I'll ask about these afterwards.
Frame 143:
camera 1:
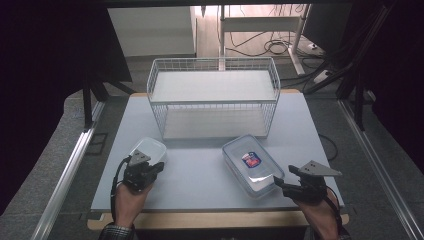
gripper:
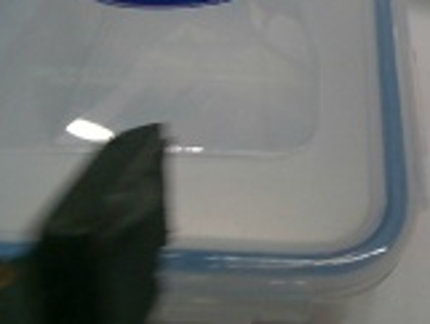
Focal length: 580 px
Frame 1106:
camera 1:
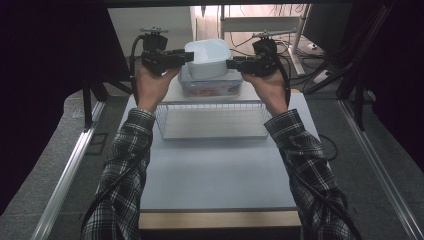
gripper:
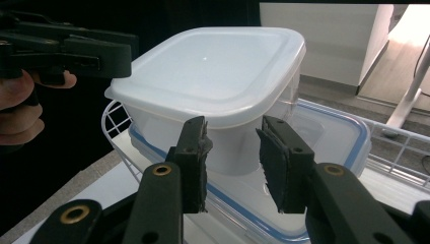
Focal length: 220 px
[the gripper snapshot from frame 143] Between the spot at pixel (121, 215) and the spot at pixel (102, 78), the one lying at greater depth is the spot at pixel (102, 78).
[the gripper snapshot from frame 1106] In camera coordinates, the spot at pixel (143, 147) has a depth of 20.8cm.
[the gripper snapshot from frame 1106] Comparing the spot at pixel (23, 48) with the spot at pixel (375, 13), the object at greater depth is the spot at pixel (375, 13).
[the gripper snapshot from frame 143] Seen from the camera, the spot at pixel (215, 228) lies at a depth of 11.8cm.
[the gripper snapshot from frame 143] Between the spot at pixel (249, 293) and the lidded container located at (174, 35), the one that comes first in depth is the spot at pixel (249, 293).
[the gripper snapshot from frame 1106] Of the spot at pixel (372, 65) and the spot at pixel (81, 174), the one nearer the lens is the spot at pixel (81, 174).
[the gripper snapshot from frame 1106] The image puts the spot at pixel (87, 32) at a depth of 18.9cm.
